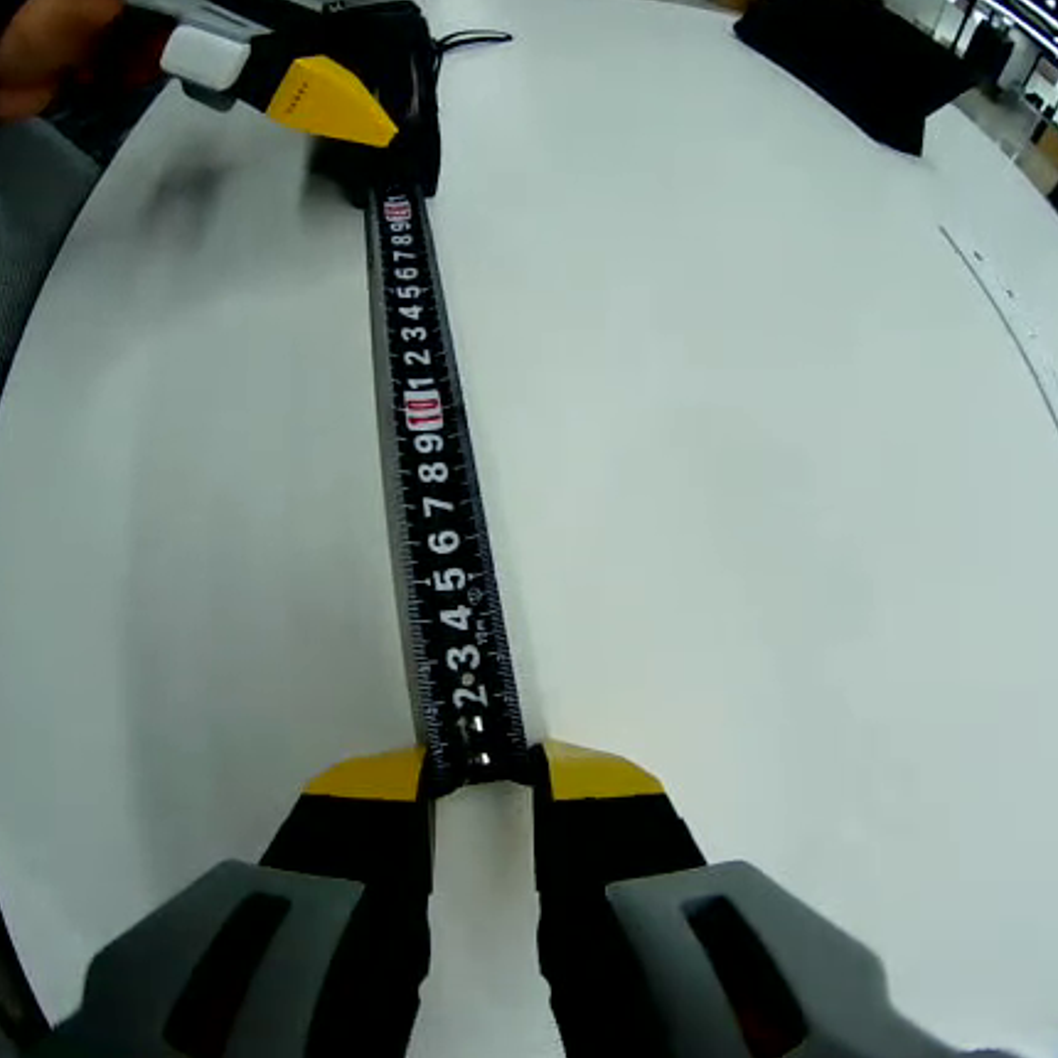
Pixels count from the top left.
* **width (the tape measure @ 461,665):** 0.023 metres
